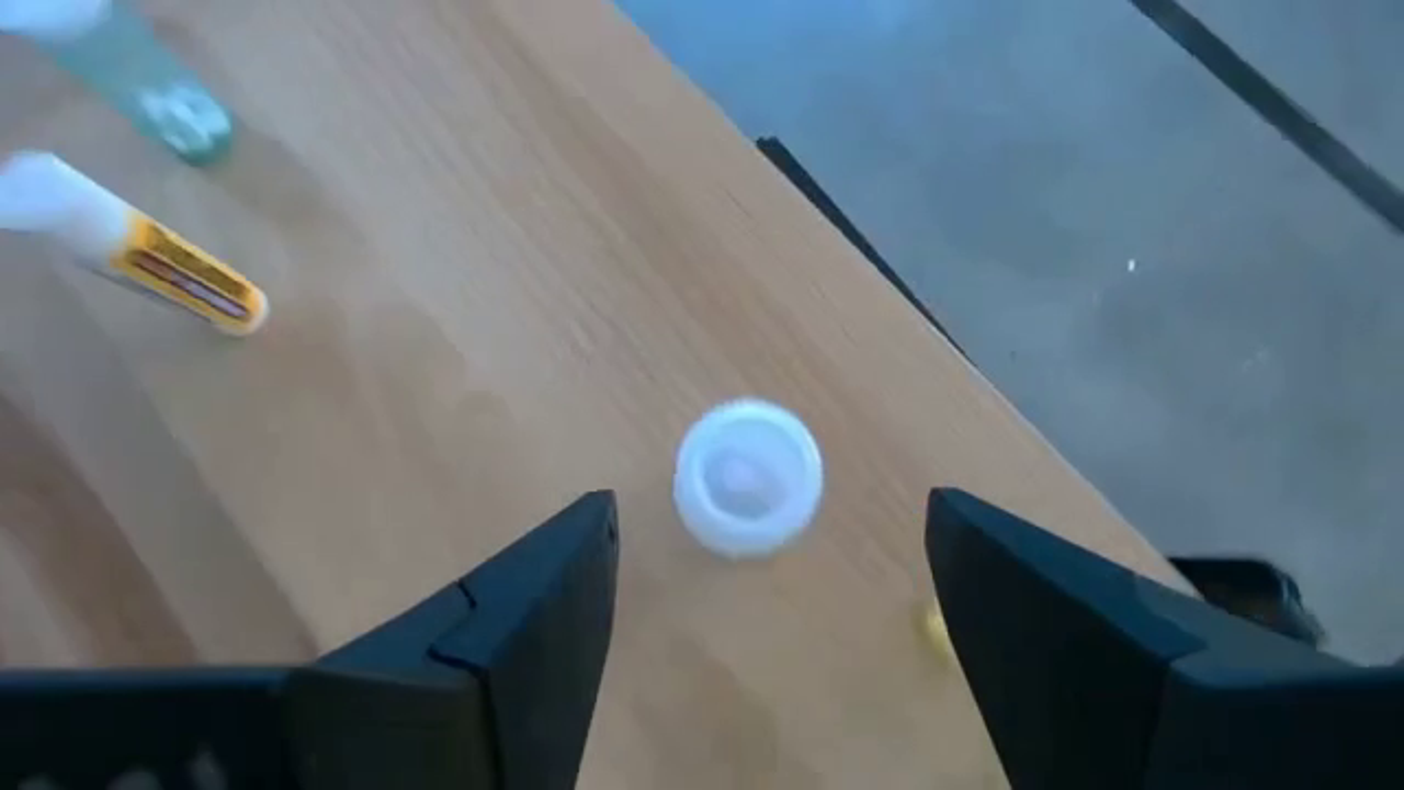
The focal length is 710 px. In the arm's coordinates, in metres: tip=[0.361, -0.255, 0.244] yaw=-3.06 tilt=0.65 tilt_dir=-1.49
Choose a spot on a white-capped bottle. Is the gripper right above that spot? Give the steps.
White-capped bottle: pixel (749, 475)
Where the gripper would land: (768, 543)
Gap right in the picture ≈ -0.004 m
Gap up in the picture ≈ 0.013 m
Picture right, in the arm's axes = (cos(yaw), sin(yaw)) = (cos(-3.06), sin(-3.06)) = (-0.997, -0.082)
Picture up, in the arm's axes = (-sin(yaw), cos(yaw)) = (0.082, -0.997)
Move = gap right × picture right + gap up × picture up = -0.004 × (-0.997, -0.082) + 0.013 × (0.082, -0.997) = (0.005, -0.013) m
Target = tip + move = (0.361, -0.255) + (0.005, -0.013) = (0.366, -0.268) m
Length of the move = √(0.005² + (-0.013)²) = 0.014 m
Lined up (within 0.02 m)? 0.014 < 0.02, so yes
